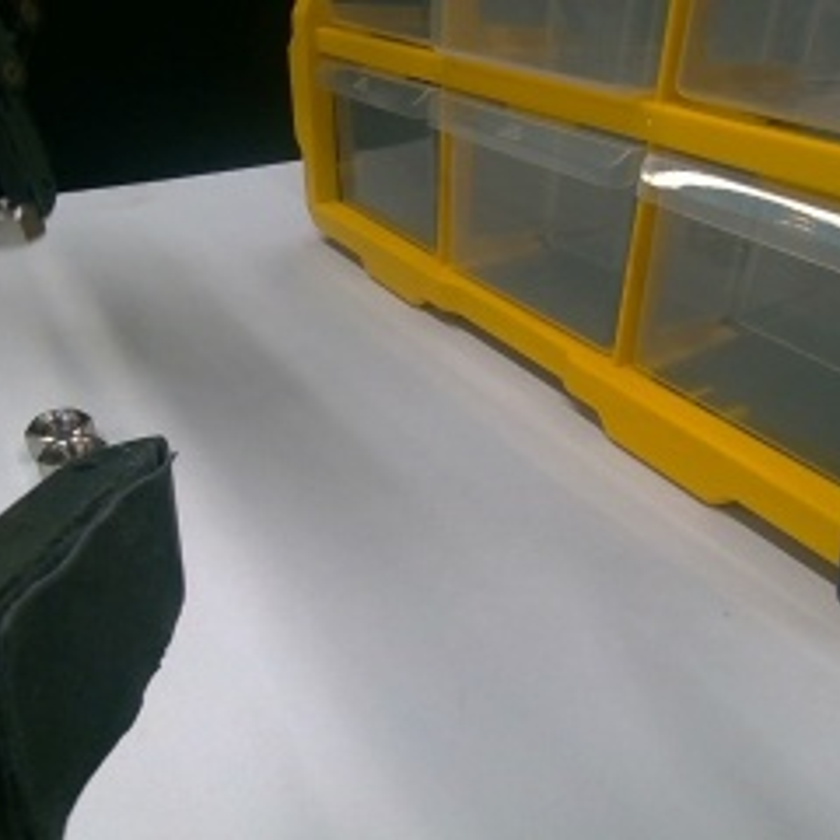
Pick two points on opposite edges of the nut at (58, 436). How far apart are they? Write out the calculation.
Actual size: about 2.3 cm
Opposite edges: (29, 451), (91, 420)
Size in pixels = sqrt((91 - 29)^2 + (451 - 420)^2) = 69 px
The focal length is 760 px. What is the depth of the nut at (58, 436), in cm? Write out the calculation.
Depth = focal length * actual size / size in pixels = 760 * 2.3 / 69 = 25.3 cm
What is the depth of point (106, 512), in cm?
7.4
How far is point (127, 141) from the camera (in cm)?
69.6
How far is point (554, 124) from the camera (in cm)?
27.8
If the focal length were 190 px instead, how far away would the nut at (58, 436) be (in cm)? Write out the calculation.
Depth = focal length * actual size / size in pixels = 190 * 2.3 / 69 = 6.3 cm
